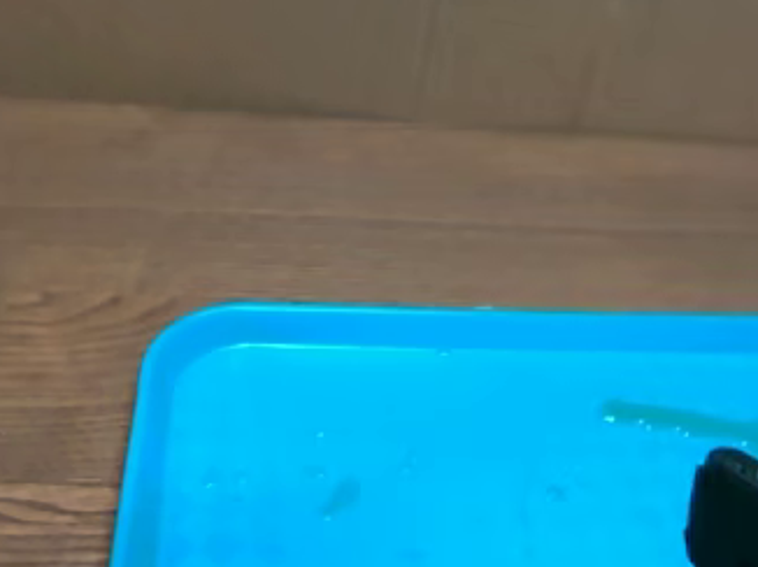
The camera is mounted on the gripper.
(1) What's the lateral misalignment of the turquoise tray seen at (x=412, y=468) relative to the jaws?
Solution: Right: 0.036 m
(2) Could you estimate how far the turquoise tray seen at (x=412, y=468) is from the camera?
Solution: About 0.310 m
